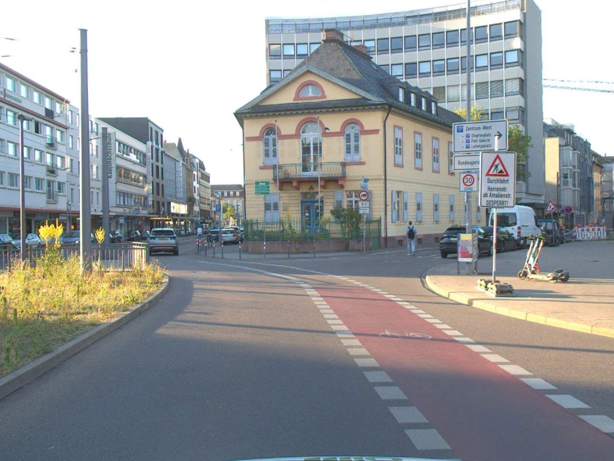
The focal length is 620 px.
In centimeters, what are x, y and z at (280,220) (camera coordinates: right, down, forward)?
(-167, -59, 3872)

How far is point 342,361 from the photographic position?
758 cm

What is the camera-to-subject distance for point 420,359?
25.4ft

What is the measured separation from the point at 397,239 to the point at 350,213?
6.10 metres

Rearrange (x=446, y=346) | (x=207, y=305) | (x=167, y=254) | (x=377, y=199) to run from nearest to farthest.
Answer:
(x=446, y=346) → (x=207, y=305) → (x=167, y=254) → (x=377, y=199)

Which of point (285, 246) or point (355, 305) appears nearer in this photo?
point (355, 305)

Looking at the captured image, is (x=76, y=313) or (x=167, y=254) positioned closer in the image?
(x=76, y=313)

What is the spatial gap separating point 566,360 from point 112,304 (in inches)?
331

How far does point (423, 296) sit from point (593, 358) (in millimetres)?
7479

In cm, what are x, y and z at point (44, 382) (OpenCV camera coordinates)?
(-269, 148, 641)

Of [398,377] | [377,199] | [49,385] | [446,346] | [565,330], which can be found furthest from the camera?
[377,199]

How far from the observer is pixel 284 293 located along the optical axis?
15.7 m

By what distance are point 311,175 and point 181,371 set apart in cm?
3489

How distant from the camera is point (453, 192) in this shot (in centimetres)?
5146

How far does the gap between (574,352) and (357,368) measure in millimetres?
3376

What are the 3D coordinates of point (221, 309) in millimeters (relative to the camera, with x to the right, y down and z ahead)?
(-1699, 1499, 12326)

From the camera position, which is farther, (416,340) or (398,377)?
(416,340)

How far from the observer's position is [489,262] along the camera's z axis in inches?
1085

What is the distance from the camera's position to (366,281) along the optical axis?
19542 millimetres

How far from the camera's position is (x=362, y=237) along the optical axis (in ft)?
124

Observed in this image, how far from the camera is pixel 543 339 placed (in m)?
9.56

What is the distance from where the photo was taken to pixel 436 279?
19.0 metres

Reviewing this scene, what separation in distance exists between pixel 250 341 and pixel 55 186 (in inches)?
2631
